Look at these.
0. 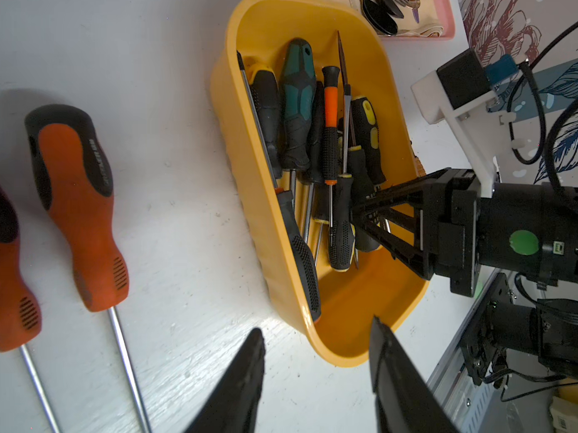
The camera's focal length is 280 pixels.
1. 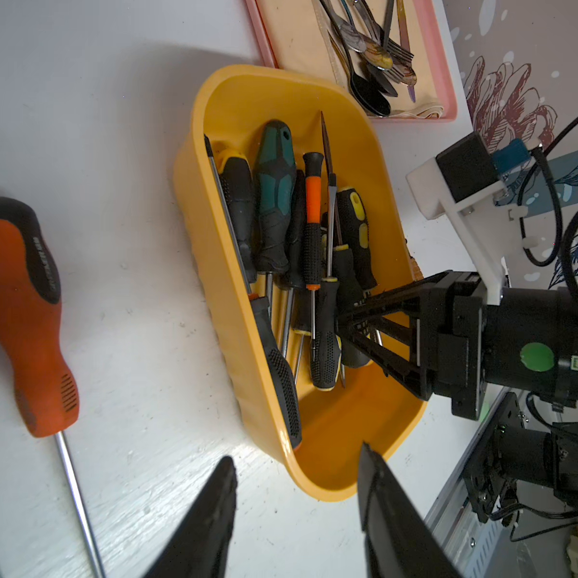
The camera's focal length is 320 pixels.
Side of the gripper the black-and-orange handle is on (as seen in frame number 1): left
